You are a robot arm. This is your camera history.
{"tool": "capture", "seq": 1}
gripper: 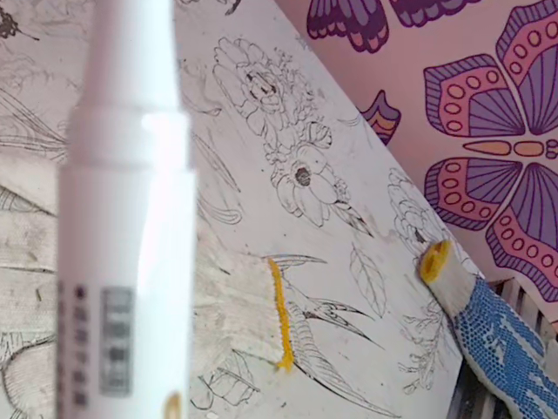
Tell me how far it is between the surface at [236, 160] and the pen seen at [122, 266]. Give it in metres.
0.400 metres.

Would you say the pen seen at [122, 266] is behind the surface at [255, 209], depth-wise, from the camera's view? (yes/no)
No.

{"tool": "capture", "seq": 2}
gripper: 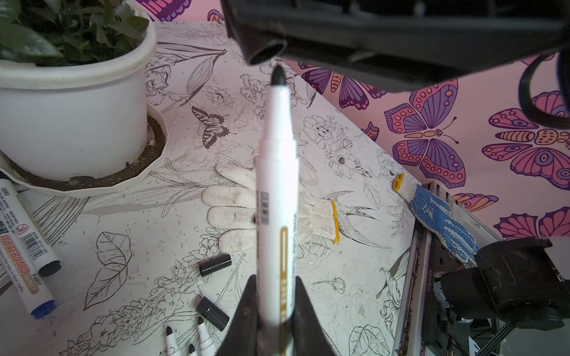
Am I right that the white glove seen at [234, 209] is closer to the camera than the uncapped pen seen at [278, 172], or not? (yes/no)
No.

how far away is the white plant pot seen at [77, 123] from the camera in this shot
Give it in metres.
0.168 metres.

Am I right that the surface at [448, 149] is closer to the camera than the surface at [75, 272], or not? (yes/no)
No.

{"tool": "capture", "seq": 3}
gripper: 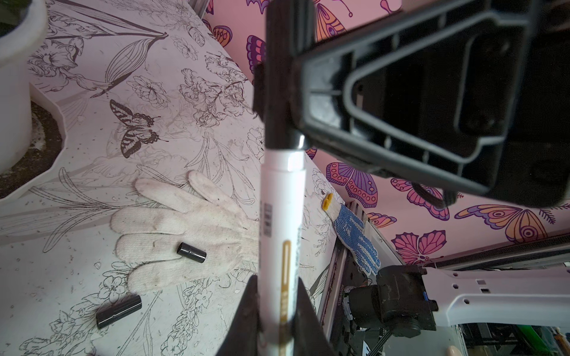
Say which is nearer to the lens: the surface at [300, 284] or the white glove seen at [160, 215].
The surface at [300, 284].

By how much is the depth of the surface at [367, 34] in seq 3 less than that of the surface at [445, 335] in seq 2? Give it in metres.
0.244 metres.

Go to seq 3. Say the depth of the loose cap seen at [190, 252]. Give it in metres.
0.248 metres.

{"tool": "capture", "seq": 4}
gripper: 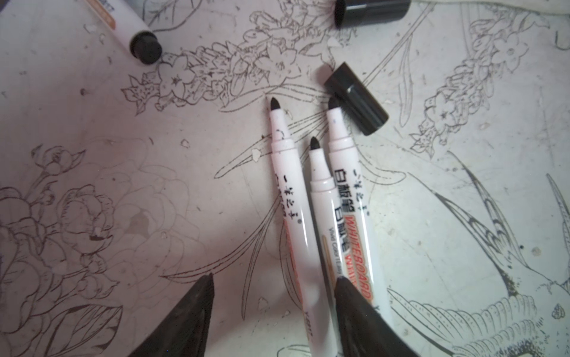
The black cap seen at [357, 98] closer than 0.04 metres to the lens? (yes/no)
No.

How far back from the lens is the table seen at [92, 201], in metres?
0.101 metres.

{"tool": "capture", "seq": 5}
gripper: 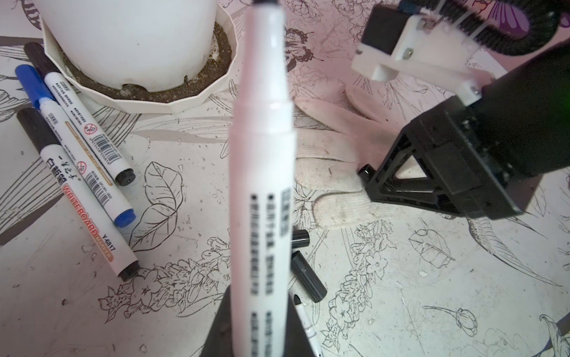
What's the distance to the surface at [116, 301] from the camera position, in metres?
0.142 metres.

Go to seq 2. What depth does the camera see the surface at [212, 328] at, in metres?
0.204 metres.

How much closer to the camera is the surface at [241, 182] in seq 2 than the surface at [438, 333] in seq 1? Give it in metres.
0.235 metres.

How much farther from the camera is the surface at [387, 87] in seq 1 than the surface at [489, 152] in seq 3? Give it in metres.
0.615 metres.

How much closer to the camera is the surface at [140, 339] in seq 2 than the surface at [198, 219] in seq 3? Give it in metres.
0.106 metres.

